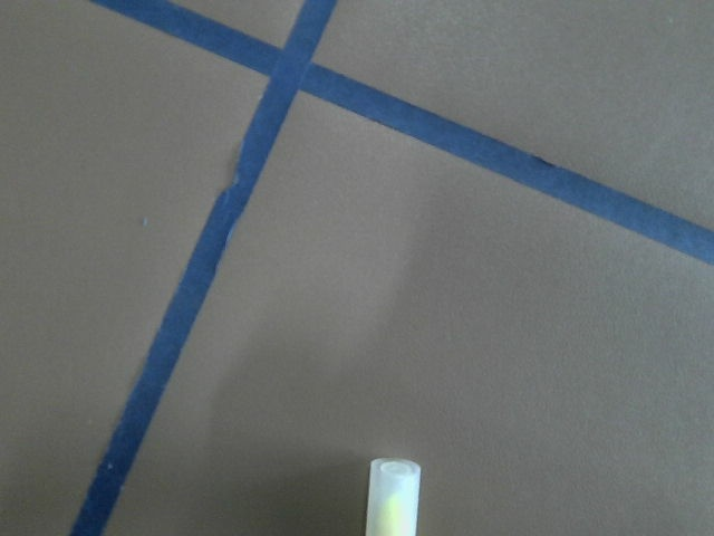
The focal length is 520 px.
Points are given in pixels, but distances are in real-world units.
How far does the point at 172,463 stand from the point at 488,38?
6.93 inches

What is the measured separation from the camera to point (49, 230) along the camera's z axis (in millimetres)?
172

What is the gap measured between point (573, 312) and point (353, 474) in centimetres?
9.0

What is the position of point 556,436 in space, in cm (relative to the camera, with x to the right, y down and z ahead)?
(6.5, 5.6, 16.9)

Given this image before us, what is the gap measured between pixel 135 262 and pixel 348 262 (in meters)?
0.07

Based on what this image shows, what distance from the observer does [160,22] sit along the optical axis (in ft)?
0.57

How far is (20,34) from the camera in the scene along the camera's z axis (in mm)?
174

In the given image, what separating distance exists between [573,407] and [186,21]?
18.2cm

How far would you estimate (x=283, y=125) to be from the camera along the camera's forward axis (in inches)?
6.79

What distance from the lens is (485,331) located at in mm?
170

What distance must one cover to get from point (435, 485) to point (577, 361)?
6.2 centimetres

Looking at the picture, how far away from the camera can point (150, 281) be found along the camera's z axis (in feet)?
0.56

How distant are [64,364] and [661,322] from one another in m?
0.20

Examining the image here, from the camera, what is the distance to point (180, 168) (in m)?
0.17

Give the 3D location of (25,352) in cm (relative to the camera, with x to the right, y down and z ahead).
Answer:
(-11.1, 2.9, 17.2)

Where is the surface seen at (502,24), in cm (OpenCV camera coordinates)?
(4.8, -8.1, 17.3)

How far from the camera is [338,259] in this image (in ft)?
0.56

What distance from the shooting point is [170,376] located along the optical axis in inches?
6.73
